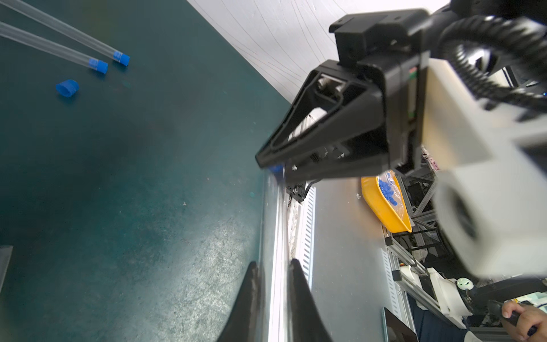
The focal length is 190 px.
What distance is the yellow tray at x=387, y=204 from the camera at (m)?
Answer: Maybe 0.674 m.
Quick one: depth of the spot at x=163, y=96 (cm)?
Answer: 35.8 cm, roughly.
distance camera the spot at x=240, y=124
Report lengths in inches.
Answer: Somewhere near 18.4 in.
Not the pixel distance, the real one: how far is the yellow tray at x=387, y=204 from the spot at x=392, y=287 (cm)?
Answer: Best guess: 24.2 cm.
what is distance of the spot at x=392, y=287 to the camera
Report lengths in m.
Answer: 0.584 m from the camera.
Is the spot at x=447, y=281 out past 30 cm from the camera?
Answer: yes
